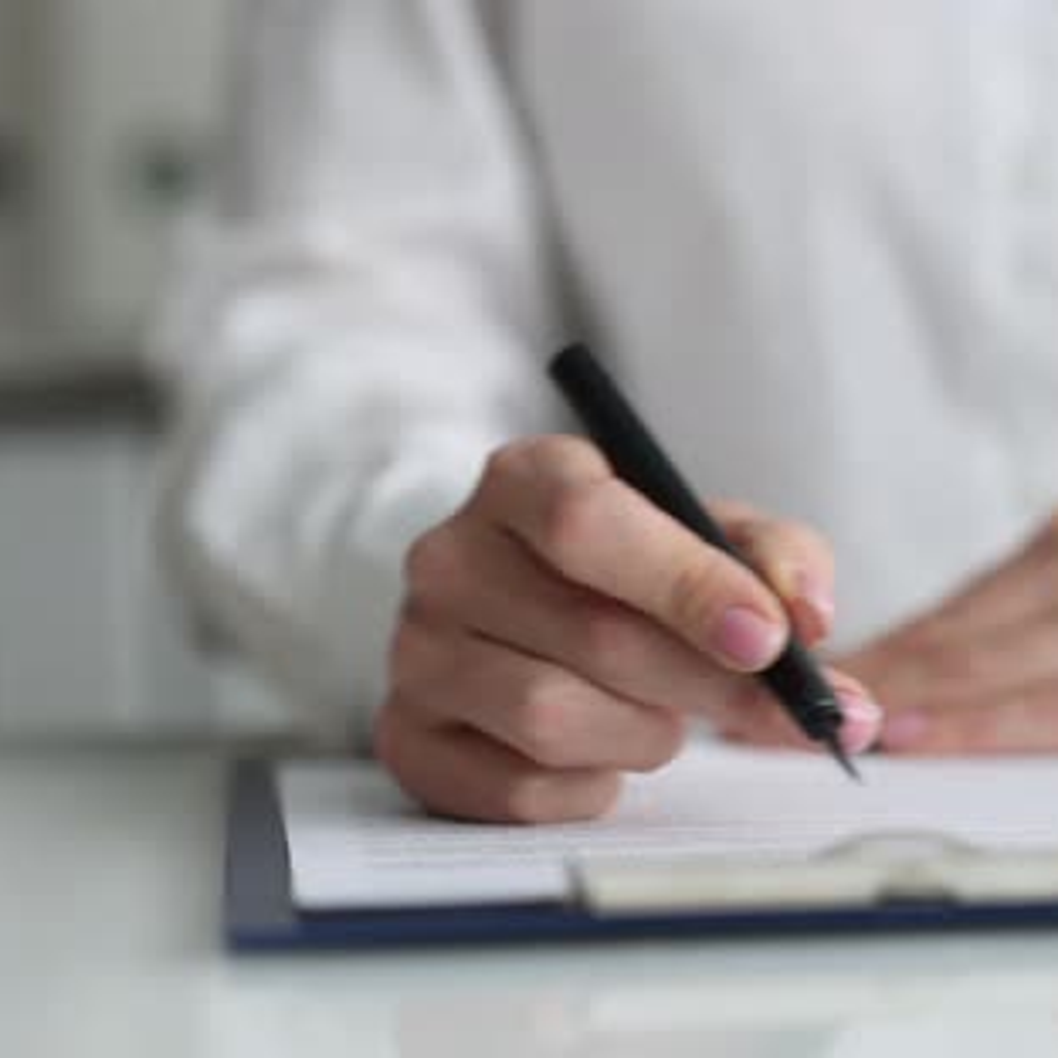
A string stretched from the blue clipboard at (571, 924) to the clipboard at (856, 893) would measure 5 centimetres.
The distance from the metal clip on clipboard at (910, 879) to the white paper at (818, 815) is 8 centimetres.
